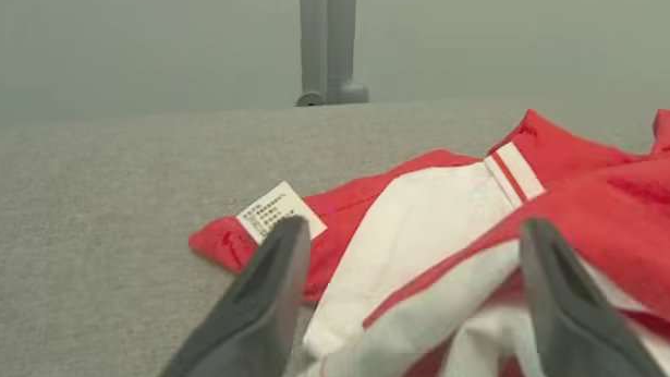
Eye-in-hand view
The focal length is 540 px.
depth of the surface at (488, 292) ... 121 mm
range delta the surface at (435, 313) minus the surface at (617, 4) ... -607 mm
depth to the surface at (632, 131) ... 367 mm
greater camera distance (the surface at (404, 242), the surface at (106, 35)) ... the surface at (106, 35)
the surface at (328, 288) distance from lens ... 207 mm
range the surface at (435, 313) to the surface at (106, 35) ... 595 mm
